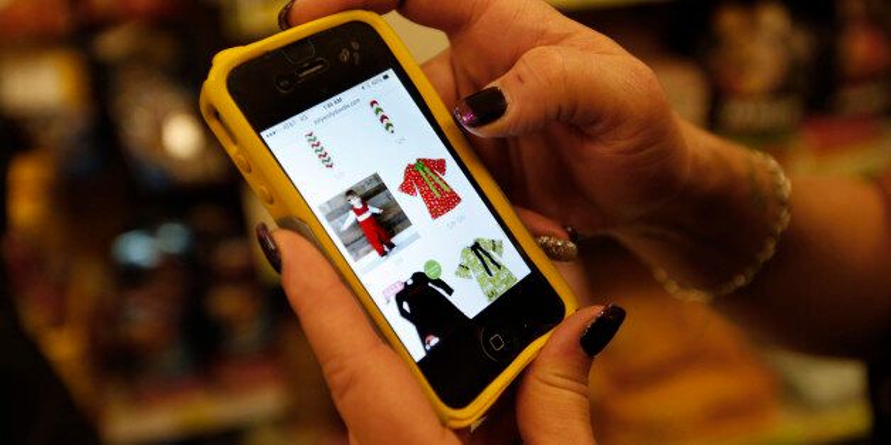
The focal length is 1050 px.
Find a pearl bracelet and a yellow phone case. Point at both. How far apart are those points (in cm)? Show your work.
Pearl bracelet: at (759, 257), depth ≈ 37.6 cm
Yellow phone case: at (301, 210), depth ≈ 29.9 cm
Offset across the image ≈ 15.4 cm
Depth offset = 37.6 - 29.9 = 7.7 cm
Straight-line distance = √(offset across the image² + depth offset²) = √(15.4² + 7.7²) = 17.2 cm
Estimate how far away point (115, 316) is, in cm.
44.8
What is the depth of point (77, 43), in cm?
43.6
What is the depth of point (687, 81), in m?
0.484
